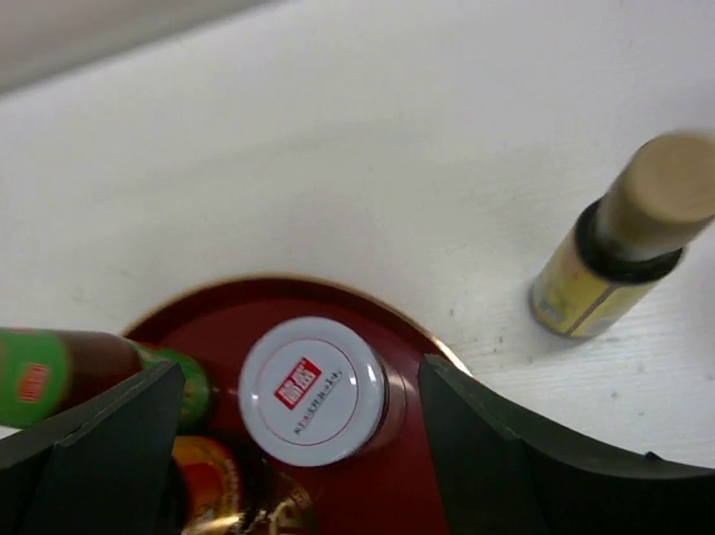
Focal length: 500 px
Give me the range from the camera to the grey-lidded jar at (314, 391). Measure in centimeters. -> 20.7 cm
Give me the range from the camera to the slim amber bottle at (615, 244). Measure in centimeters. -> 16.5 cm
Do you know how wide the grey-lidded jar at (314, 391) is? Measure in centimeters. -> 6.4 cm
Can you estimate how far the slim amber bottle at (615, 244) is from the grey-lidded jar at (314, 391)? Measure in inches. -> 4.9 in
